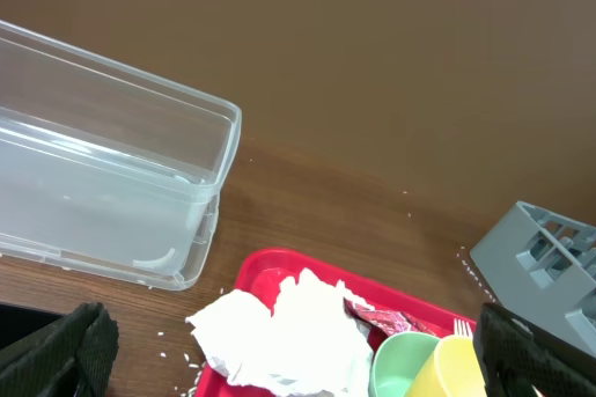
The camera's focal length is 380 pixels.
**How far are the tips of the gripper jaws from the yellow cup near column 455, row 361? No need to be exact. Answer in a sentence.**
Distance is 22 centimeters.

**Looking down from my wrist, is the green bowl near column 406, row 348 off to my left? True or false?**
false

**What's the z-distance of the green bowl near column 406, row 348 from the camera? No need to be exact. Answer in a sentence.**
It's about 30 centimeters away.

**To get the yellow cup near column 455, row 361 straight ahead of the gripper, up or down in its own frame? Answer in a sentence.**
It's down in the gripper's frame.

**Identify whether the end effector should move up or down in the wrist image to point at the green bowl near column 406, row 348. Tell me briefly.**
Down, in its own frame.

